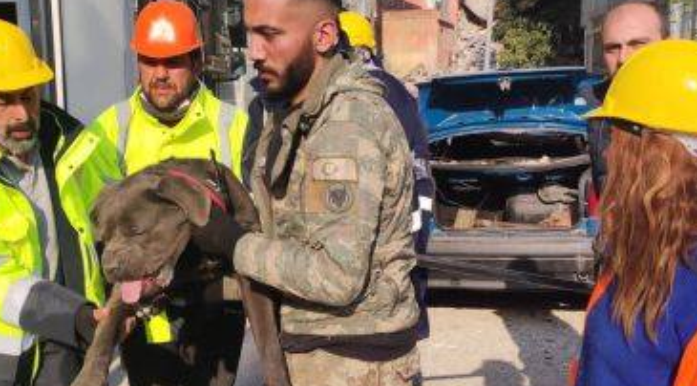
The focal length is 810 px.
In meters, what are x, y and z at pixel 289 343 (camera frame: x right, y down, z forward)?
(-0.16, 0.40, 2.15)

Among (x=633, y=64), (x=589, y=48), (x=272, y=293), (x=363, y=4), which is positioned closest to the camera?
(x=633, y=64)

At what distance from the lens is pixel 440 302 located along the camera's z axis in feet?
24.4

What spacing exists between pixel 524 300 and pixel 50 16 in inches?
187

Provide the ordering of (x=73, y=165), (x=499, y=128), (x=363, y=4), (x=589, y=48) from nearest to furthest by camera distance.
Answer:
(x=73, y=165), (x=499, y=128), (x=589, y=48), (x=363, y=4)

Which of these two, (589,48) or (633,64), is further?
(589,48)

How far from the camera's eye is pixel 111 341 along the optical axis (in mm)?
2072

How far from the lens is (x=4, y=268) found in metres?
2.31

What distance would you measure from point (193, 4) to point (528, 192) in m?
3.60

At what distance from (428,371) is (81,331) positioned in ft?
12.1

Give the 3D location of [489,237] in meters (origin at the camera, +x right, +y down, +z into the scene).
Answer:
(1.15, 0.37, 6.70)

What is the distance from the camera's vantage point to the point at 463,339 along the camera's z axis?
626cm

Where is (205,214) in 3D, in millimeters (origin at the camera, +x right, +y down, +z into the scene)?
(-354, 54, 1971)

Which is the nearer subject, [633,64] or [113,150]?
[633,64]

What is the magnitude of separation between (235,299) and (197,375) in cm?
54

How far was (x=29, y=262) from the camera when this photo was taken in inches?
98.0

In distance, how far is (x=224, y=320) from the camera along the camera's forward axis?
3118mm

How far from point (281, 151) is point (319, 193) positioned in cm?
22

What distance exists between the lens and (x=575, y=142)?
7.63 meters

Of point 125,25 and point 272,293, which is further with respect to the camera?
point 125,25

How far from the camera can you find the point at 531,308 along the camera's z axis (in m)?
7.16

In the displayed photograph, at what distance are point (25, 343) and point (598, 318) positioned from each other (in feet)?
5.42

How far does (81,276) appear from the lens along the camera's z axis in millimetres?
2675
